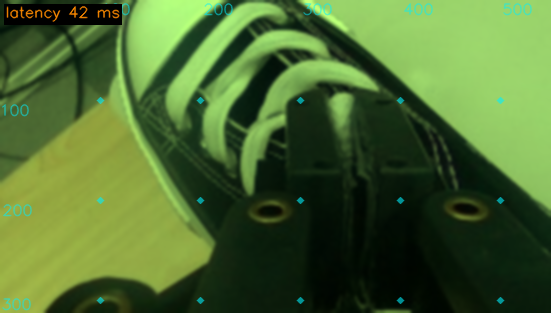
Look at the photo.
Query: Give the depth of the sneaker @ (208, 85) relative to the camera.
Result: 15.7 cm.
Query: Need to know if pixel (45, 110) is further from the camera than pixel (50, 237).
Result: Yes.
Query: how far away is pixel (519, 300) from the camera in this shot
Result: 5.9 cm.
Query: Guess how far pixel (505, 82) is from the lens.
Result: 24.3 cm.
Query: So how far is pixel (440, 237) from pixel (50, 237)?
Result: 42.8 cm.
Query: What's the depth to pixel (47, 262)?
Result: 43.1 cm.
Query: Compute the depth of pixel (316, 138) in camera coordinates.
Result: 9.7 cm.
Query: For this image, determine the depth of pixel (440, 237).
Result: 7.2 cm.
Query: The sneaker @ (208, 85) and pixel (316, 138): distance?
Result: 6.9 cm.
